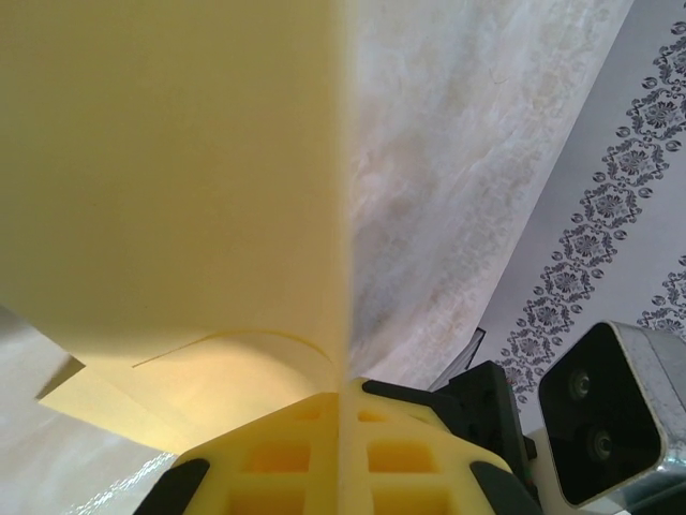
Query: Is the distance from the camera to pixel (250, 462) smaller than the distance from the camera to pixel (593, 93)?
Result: Yes
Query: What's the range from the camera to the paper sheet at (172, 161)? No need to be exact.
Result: Somewhere near 84 millimetres.
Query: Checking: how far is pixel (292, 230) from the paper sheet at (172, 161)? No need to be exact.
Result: approx 45 millimetres
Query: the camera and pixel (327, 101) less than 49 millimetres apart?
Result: No
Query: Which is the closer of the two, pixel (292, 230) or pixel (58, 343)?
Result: Pixel (58, 343) is in front.
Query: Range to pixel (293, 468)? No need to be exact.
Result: It's about 70 millimetres away.
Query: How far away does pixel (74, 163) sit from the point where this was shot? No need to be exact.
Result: Maybe 70 millimetres.
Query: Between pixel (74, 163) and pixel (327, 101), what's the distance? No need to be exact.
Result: Looks like 69 millimetres.
